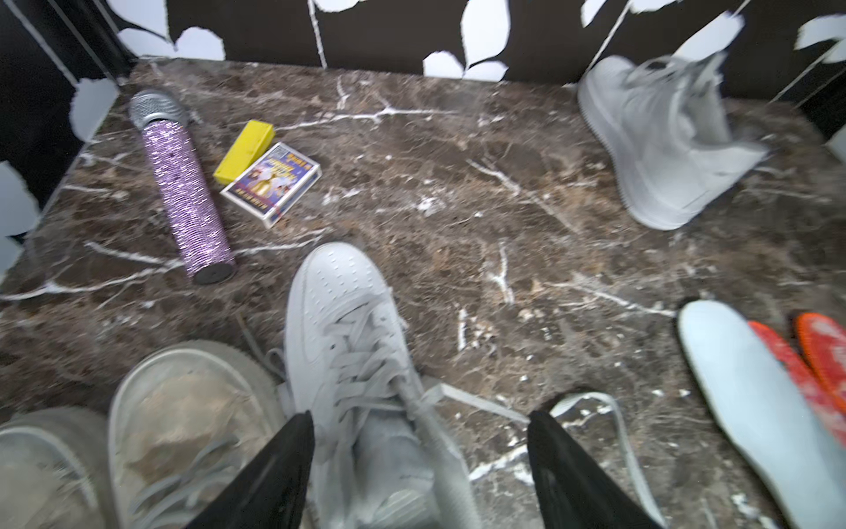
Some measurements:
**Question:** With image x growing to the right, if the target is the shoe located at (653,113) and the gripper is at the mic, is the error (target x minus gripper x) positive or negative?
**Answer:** Positive

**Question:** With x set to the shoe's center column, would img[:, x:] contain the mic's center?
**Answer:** No

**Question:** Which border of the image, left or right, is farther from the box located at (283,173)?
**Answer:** Right

